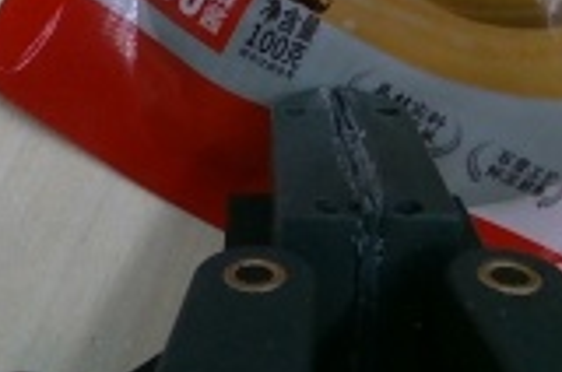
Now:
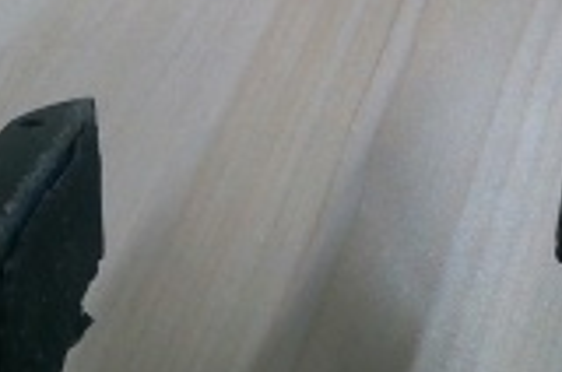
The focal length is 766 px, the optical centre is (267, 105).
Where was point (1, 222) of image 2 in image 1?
on the gripper
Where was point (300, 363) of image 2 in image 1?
out of view
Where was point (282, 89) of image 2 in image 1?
out of view
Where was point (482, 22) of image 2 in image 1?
hidden
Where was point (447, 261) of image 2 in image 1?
out of view
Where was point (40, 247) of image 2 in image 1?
on the gripper
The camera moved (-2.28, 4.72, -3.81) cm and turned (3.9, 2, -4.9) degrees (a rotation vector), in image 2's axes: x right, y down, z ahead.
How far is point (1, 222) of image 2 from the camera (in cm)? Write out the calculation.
Match in image 1: it moves with the camera, so can't triangulate
Depth ≈ 6.7 cm
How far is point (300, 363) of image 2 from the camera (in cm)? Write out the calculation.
Match in image 1: out of view, so can't triangulate
Depth ≈ 12.5 cm
